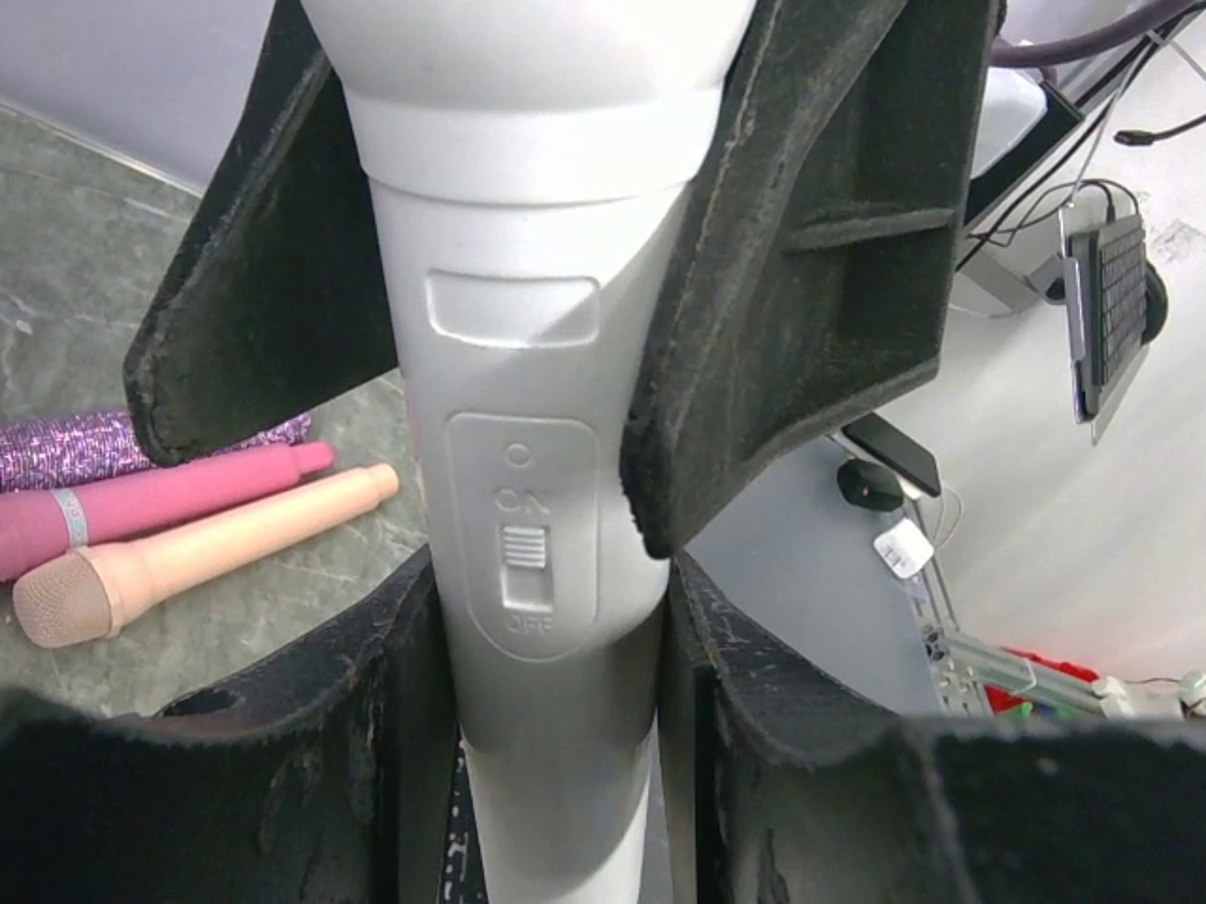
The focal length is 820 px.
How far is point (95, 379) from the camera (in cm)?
51.8
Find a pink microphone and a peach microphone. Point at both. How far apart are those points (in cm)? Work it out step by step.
Pink microphone: at (102, 518), depth ≈ 43.6 cm
Peach microphone: at (206, 558), depth ≈ 45.8 cm
Difference across the image ≈ 5.2 cm
Depth difference = 45.8 − 43.6 = 2.2 cm
Distance = √(difference across the image² + depth difference²) = √(5.2² + 2.2²) = 5.6 cm
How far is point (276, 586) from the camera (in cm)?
50.3
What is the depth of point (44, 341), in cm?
51.4
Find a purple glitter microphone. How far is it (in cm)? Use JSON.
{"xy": [83, 452], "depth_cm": 44.7}
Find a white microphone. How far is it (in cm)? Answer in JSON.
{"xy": [528, 375], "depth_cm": 8.4}
